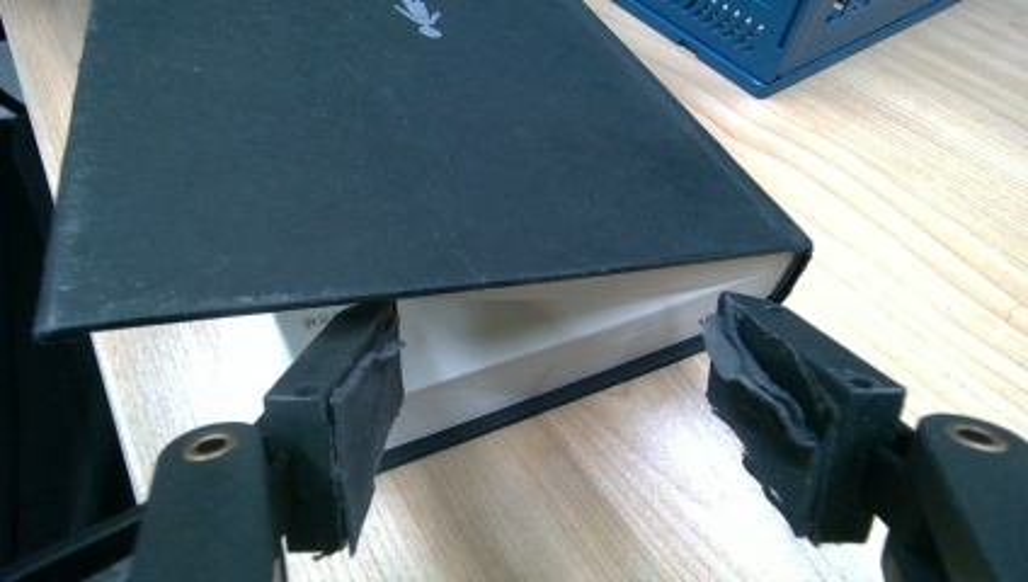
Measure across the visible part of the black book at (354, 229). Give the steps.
Physical span ~ 13.7 cm
Opposite edges: (54, 229), (796, 229)
Span in the image = 796 - 54 = 742 px
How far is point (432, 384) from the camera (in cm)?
10.4
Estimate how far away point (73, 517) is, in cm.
14.9
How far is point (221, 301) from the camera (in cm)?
7.3
